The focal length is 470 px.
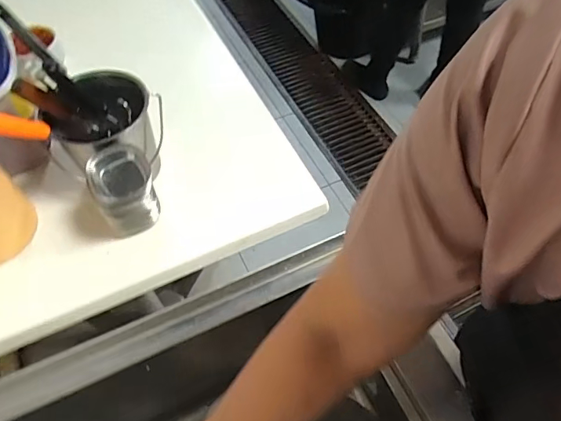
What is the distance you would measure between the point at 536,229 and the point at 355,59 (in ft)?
6.908

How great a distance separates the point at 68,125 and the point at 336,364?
1.870 feet

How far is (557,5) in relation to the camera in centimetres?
19.1

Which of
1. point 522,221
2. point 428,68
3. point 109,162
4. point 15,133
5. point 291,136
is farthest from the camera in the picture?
point 428,68

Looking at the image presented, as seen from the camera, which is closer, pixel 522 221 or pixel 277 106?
pixel 522 221

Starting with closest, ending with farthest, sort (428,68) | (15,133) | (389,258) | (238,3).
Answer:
(389,258) → (15,133) → (428,68) → (238,3)

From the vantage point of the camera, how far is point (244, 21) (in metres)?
2.474

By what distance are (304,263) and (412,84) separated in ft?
5.693

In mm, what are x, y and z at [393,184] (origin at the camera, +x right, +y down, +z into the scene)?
(69, -16, 286)

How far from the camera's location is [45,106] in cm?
70.7

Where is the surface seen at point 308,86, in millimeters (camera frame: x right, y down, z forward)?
(133, -578, 2193)

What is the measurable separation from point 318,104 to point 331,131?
0.760 feet

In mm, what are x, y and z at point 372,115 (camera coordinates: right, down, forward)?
(394, -405, 2007)

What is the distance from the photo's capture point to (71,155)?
0.708 metres

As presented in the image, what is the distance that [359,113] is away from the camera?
2.037 meters

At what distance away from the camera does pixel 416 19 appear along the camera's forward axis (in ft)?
6.593

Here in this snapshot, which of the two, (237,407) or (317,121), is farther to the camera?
(317,121)

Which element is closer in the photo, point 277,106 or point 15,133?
point 15,133

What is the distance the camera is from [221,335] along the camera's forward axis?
65.1 centimetres

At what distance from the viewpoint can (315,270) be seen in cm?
66.1

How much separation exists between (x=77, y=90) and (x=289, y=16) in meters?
2.068

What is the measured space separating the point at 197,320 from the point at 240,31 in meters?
2.048

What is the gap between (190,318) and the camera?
2.089 feet
